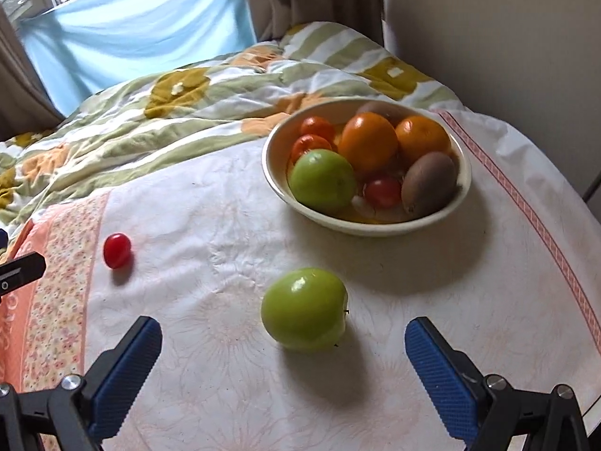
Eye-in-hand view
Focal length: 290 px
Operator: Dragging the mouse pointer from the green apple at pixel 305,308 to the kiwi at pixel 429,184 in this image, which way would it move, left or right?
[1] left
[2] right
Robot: 2
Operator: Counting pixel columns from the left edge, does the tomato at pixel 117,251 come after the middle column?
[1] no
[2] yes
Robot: 1
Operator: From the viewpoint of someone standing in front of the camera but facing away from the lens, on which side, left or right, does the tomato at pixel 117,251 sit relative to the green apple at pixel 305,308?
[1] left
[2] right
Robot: 1
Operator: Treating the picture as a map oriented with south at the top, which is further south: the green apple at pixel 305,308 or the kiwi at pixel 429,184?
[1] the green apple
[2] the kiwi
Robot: 2
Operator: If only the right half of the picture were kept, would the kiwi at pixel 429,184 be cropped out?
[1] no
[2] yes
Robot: 1
